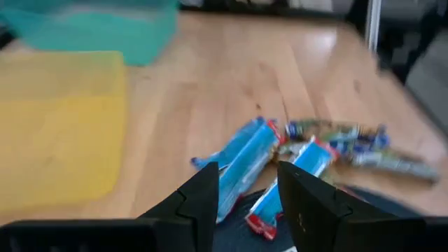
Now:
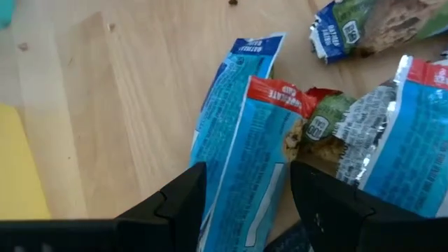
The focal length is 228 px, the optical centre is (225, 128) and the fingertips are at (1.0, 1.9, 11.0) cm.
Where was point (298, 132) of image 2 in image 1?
[276, 147]
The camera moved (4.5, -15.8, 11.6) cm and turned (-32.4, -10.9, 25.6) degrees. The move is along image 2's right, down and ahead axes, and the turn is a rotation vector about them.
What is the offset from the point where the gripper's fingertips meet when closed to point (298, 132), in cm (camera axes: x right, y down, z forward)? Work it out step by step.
In image 1: (276, 147)
Lens distortion: small
With the camera's turn undone = (276, 147) rotated by (32.4, 10.9, -25.6) degrees = (307, -34)
Shift in y = -34 - 132 = -166 px
Pixels from centre = -34 - 128 = -162 px
Depth = (focal length * move down - pixels from centre * move ahead) / shift = (228 * (-15.8) - (-162) * 11.6) / (-166) = (-3602.4 - (-1879.2)) / (-166) = -1723.2 / (-166) = 10.4 cm
Right of the camera = (x - centre x) * depth / focal length = (298 - 225) * 10.4 / 228 = 3.3 cm
Down from the camera = (y - centre y) * depth / focal length = (132 - 128) * 10.4 / 228 = 0.2 cm
Offset = (right, down, depth) - fingertips = (3.3, 0.2, 10.4) - (1.0, 1.9, 11.0) = (2.3, -1.7, -0.6) cm
Is that point where the fingertips would close? maybe
